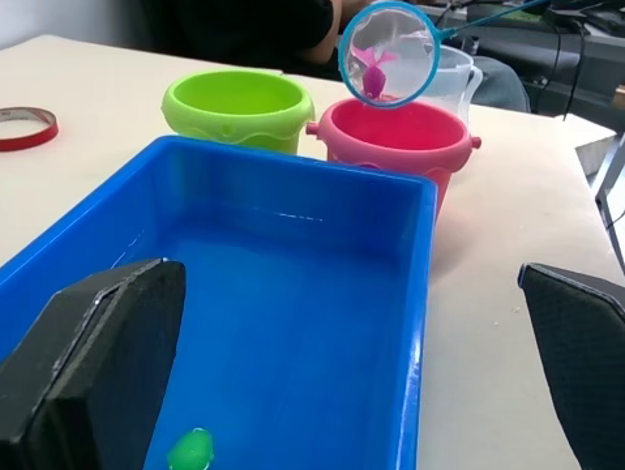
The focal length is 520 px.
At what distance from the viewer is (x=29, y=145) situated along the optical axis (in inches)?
20.99

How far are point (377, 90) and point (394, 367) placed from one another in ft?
0.83

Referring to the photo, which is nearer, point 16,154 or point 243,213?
point 243,213

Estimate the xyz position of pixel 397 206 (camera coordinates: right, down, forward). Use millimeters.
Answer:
(58, -19, 351)

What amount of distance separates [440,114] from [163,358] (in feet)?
1.26

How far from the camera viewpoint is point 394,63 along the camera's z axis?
15.43 inches

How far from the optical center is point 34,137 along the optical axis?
53.5 cm

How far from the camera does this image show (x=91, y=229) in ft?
0.98

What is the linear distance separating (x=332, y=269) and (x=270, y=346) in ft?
0.29

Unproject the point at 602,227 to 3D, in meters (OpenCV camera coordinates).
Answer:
(0.273, -0.007, 0.466)

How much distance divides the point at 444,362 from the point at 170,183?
22.7cm

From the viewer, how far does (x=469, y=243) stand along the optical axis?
426 mm

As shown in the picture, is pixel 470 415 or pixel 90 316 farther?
pixel 470 415

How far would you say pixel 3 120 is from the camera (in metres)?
0.59

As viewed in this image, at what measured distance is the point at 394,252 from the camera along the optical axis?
367mm

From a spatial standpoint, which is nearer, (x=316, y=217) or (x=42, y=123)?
(x=316, y=217)

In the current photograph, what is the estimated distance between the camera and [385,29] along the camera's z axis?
0.38 meters
